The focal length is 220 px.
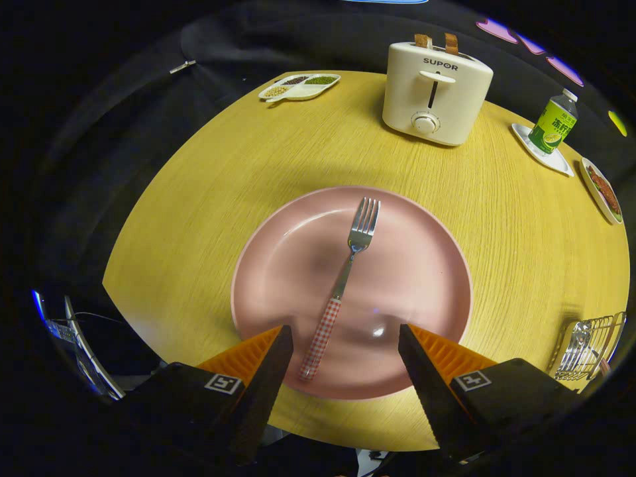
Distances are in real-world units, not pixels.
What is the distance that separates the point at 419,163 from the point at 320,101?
26.3 cm

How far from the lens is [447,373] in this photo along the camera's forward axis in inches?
2.66

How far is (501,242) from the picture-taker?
0.586 ft

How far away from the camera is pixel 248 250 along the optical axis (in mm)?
186

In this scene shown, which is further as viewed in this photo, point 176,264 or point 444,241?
point 176,264

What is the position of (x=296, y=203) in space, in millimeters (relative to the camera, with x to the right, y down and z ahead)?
(-21, -38, 203)

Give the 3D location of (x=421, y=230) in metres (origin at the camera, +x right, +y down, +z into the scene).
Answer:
(0.096, -0.009, 0.187)

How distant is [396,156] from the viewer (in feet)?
0.823

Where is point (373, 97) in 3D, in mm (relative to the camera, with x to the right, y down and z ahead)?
(98, -330, 338)

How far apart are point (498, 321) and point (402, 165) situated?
235 mm

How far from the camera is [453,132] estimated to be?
21.3 cm

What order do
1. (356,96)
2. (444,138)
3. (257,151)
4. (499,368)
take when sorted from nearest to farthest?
(499,368)
(444,138)
(257,151)
(356,96)

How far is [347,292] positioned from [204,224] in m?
0.199

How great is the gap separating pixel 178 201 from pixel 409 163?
33.7 centimetres

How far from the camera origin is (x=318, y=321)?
6.86 inches

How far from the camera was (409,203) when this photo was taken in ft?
0.607

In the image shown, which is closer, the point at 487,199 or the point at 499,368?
the point at 499,368

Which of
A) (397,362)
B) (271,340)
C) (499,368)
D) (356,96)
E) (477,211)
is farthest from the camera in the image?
(356,96)

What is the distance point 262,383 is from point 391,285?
14.0 centimetres

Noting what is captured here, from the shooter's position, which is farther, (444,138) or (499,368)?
(444,138)

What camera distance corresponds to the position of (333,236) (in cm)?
20.3

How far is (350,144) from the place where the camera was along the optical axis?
0.272 meters

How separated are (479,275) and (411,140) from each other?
0.229 meters
